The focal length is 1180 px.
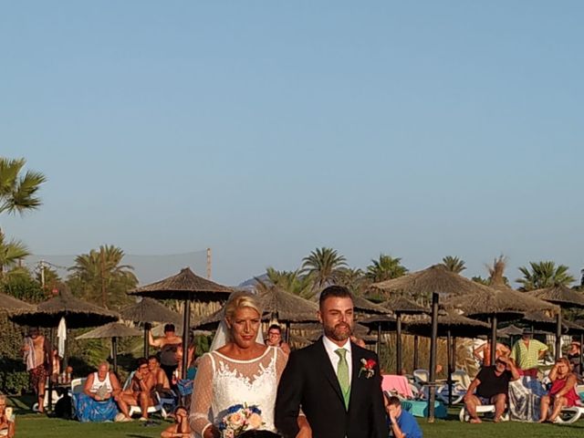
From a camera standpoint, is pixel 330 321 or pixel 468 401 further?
pixel 468 401

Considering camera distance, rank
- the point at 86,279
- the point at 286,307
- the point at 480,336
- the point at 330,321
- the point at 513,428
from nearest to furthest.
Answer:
the point at 330,321
the point at 513,428
the point at 286,307
the point at 480,336
the point at 86,279

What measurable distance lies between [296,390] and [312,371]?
0.13 metres

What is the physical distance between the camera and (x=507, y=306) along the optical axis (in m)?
24.1

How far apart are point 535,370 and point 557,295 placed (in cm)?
531

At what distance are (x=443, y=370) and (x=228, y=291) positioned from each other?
18.4 meters

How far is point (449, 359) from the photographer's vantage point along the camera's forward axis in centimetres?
2605

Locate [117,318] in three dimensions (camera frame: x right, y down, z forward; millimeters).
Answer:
(-3745, 2122, 25203)

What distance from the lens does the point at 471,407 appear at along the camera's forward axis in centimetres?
2044

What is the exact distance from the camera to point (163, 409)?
70.8ft

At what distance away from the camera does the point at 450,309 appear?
2922cm

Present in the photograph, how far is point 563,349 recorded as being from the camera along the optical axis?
5612 cm

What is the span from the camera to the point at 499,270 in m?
35.5

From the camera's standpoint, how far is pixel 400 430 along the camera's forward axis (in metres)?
13.7

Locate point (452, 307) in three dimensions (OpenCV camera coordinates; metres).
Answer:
(3.53, 1.94, 25.91)

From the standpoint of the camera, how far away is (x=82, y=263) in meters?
66.6

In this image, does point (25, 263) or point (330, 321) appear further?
point (25, 263)

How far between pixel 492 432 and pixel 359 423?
13.2m

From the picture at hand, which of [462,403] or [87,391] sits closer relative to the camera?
[87,391]

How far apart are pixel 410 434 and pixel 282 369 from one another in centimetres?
823

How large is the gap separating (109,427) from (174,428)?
430 cm

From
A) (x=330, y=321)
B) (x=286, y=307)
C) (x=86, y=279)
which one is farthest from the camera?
(x=86, y=279)

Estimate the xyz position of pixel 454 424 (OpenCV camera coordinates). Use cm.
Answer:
(275, 348, 1986)
